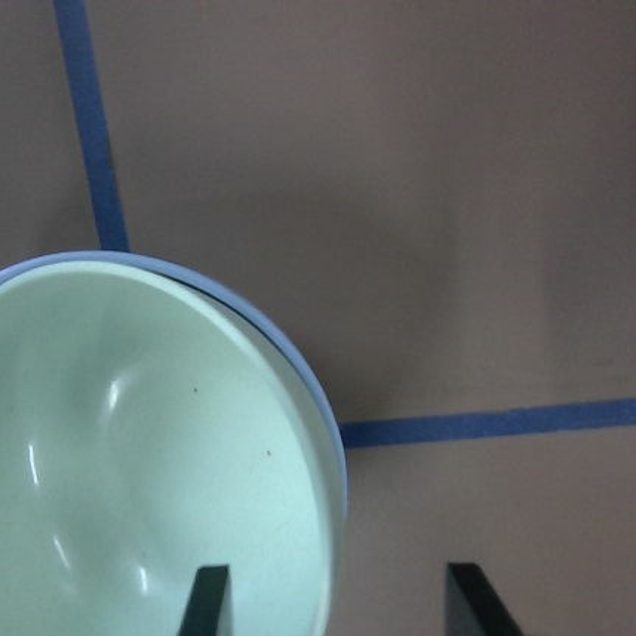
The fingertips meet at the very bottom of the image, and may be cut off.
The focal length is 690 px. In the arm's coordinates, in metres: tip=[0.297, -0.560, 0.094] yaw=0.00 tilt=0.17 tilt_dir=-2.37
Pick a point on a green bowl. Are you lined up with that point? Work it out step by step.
Green bowl: pixel (116, 438)
Spot straight below the gripper: (345, 524)
Gap right in the picture ≈ -0.079 m
Gap up in the picture ≈ 0.016 m
Picture right, in the arm's axes = (cos(yaw), sin(yaw)) = (cos(0.00), sin(0.00)) = (1.000, 0.000)
Picture up, in the arm's axes = (-sin(yaw), cos(yaw)) = (0.000, 1.000)
Move = gap right * picture right + gap up * picture up = -0.079 * (1.000, 0.000) + 0.016 * (0.000, 1.000) = (-0.079, 0.016) m
Goal = tip + move = (0.297, -0.560) + (-0.079, 0.016) = (0.218, -0.544) m
Length of the move = sqrt((-0.079)^2 + 0.016^2) = 0.081 m
Lined up (within 0.02 m)? 0.081 >= 0.02, so no
